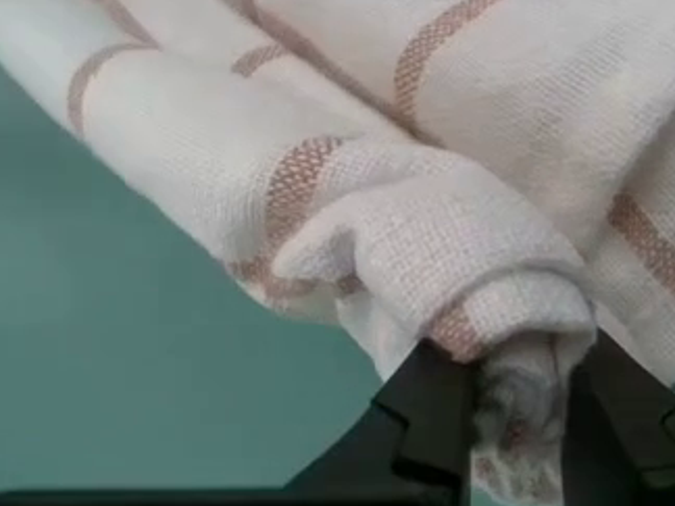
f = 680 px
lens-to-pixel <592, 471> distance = 0.070 meters
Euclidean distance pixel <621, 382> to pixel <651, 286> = 0.043 meters
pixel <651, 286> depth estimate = 0.112 meters
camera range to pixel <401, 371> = 0.083 meters
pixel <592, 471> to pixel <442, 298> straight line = 0.028 meters
